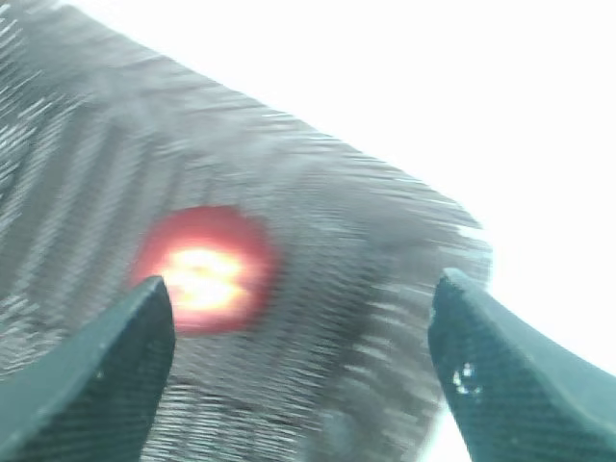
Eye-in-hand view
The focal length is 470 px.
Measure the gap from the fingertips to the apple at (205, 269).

From the fingertips, the distance to the apple at (205, 269) comes to 98 millimeters.

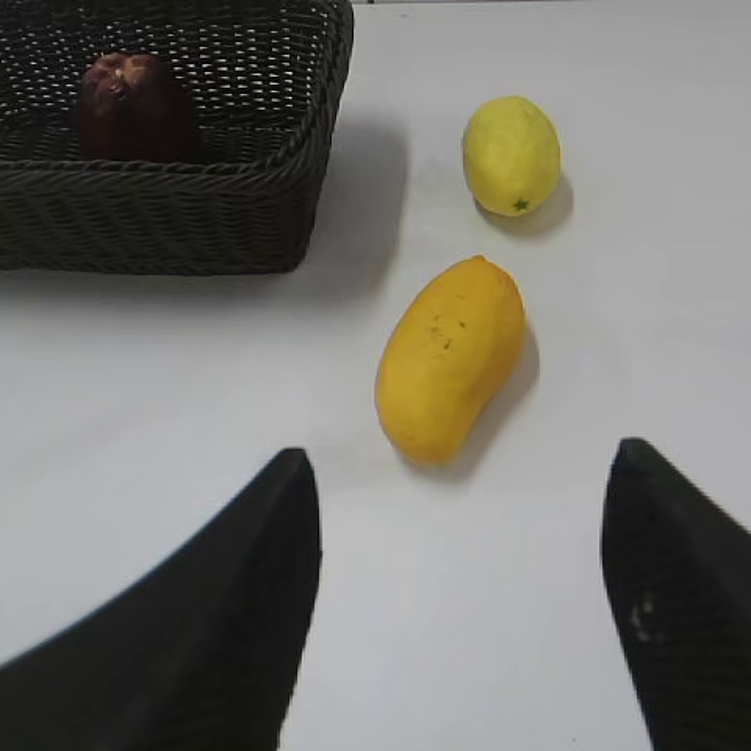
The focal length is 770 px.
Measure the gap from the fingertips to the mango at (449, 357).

From the fingertips, the distance to the mango at (449, 357) comes to 243 millimeters.

